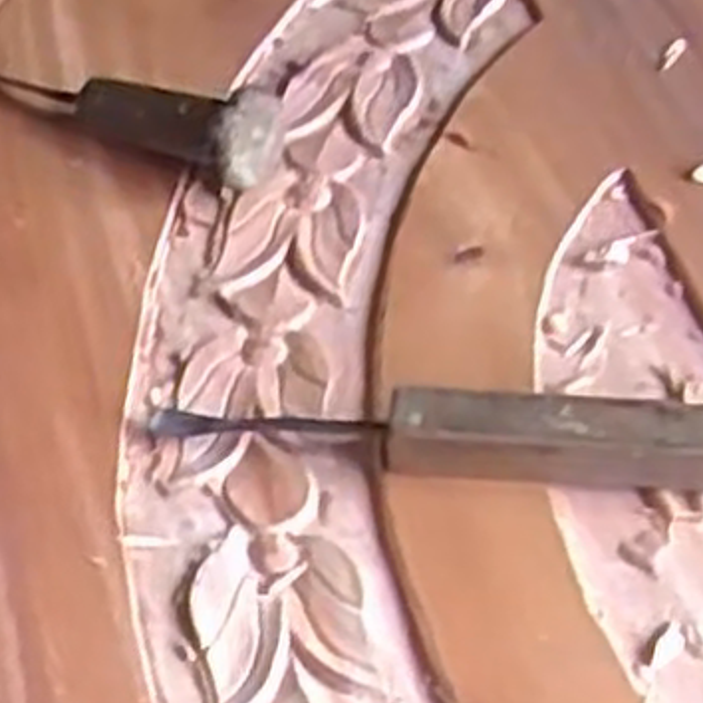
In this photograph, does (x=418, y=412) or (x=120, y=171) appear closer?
(x=418, y=412)

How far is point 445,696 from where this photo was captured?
17.02 inches

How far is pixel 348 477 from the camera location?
19.64 inches

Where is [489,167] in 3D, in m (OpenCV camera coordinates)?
(0.058, -0.076, 0.604)

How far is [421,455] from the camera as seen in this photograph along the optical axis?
19.11 inches

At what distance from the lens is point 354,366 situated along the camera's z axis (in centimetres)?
53.8

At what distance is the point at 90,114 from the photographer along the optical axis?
2.054 ft

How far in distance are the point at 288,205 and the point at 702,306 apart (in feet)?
0.573

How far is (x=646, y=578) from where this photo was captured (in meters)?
0.464

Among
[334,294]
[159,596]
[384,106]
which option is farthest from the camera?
[384,106]

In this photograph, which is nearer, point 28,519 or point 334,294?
point 28,519

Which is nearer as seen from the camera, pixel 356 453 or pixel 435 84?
pixel 356 453

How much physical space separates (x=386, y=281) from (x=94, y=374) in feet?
0.392

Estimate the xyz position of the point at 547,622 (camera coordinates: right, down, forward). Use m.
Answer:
(0.064, 0.088, 0.452)

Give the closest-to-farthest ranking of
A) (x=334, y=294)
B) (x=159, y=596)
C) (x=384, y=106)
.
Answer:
(x=159, y=596) < (x=334, y=294) < (x=384, y=106)

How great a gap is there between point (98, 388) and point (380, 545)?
0.411 feet

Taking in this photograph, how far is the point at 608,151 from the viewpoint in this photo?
603 mm

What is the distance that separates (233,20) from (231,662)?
0.357 metres

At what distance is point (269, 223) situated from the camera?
1.947 feet

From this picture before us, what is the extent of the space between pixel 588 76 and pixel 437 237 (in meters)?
0.121

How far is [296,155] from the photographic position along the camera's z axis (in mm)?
617

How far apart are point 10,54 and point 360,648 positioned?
1.140 feet

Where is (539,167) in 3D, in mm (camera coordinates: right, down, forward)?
(78, -75, 600)
